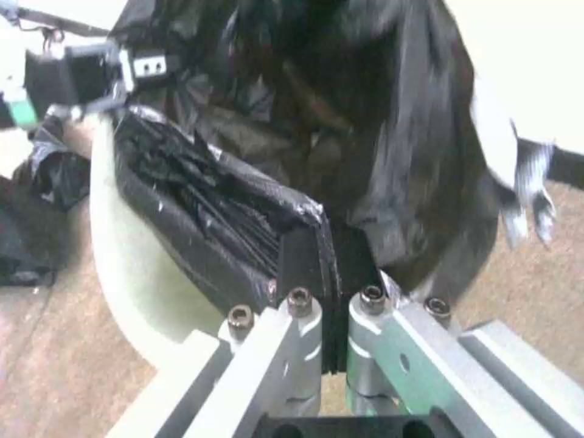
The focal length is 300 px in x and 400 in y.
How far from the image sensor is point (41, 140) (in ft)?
2.544

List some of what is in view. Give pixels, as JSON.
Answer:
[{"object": "trash bag", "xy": [244, 207]}]

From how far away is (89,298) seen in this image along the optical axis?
690mm

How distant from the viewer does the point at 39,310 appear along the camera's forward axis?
704mm
